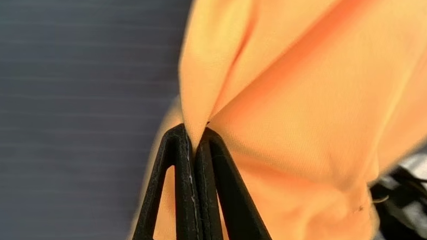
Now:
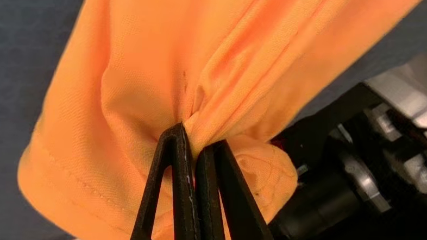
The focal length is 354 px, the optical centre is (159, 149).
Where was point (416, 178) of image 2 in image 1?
[416, 224]
